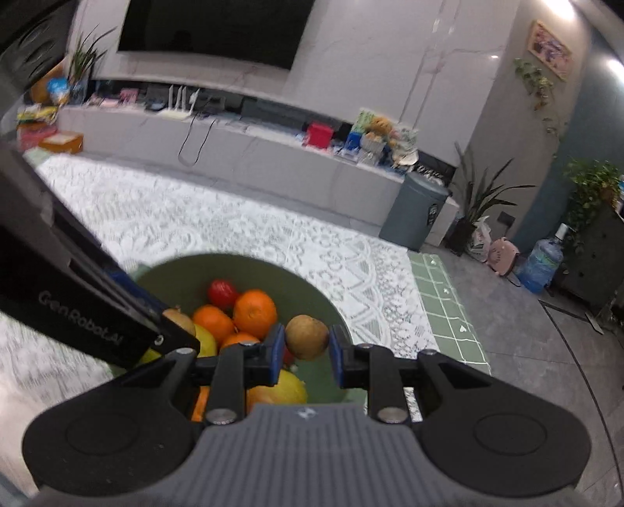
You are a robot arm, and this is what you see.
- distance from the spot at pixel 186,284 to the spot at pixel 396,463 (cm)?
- 26.2 cm
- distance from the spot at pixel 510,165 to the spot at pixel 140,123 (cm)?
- 242.3 cm
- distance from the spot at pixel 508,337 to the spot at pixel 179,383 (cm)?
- 157.5 cm
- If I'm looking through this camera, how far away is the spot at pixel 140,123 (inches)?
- 54.0 in
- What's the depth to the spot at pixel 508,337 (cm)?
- 118.8 cm
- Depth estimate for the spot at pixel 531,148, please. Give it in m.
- 1.506 m
